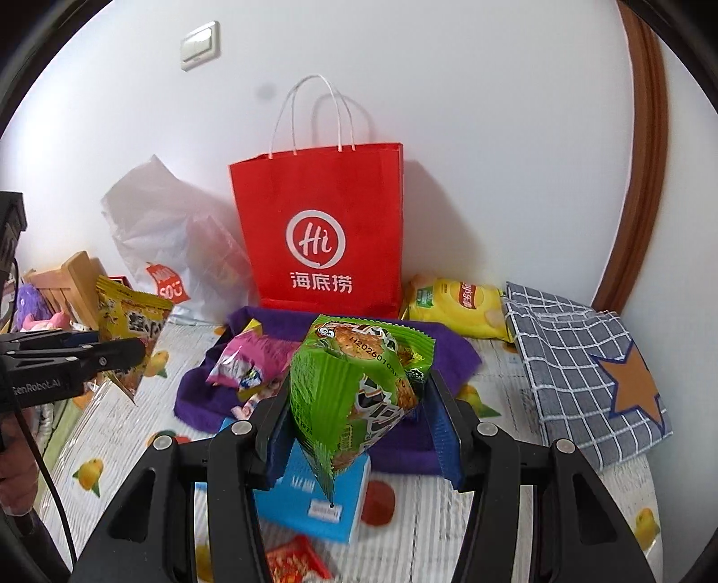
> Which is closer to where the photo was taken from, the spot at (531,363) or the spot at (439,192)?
spot at (531,363)
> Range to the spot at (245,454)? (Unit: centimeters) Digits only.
6.7
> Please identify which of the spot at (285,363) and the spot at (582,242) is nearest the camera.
spot at (285,363)
